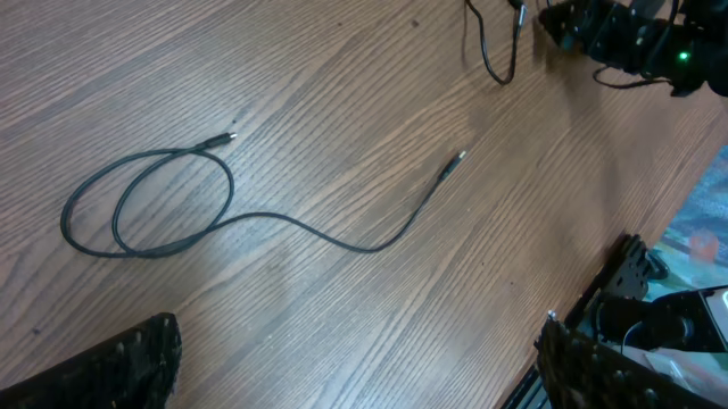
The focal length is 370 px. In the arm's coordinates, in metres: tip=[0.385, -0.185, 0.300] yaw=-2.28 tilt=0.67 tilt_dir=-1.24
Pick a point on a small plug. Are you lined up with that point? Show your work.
Small plug: at (456, 159)
Going straight down, the gripper lands at: (252, 267)
Gap right in the image ≈ 0.249 m
Gap up in the image ≈ 0.136 m
Image right, in the arm's axes = (cos(yaw), sin(yaw)) = (cos(-2.28), sin(-2.28)) = (-0.651, -0.759)
Image up, in the arm's axes = (-sin(yaw), cos(yaw)) = (0.759, -0.651)
Move = gap right × image right + gap up × image up = 0.249 × (-0.651, -0.759) + 0.136 × (0.759, -0.651) = (-0.059, -0.278) m
Goal = tip + move = (0.385, -0.185) + (-0.059, -0.278) = (0.326, -0.463) m
Length of the move = √((-0.059)² + (-0.278)²) = 0.284 m
Lined up (within 0.02 m)? 0.284 ≥ 0.02, so no
